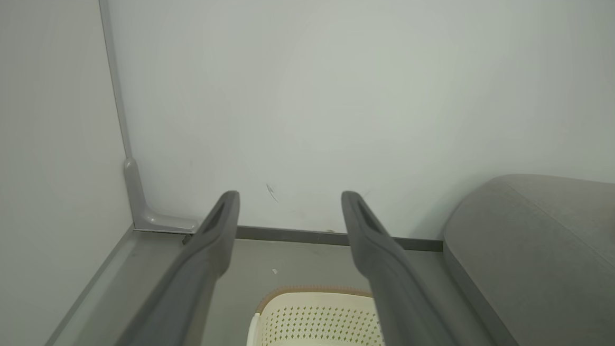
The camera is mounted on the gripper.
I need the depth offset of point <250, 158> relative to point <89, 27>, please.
8.7 inches
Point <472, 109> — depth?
22.6 inches
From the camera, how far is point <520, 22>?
19.0 inches
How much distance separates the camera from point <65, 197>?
15.1 inches
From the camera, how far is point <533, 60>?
20.6 inches
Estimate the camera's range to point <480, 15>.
18.6 inches
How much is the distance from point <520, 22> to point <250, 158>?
24.0 inches
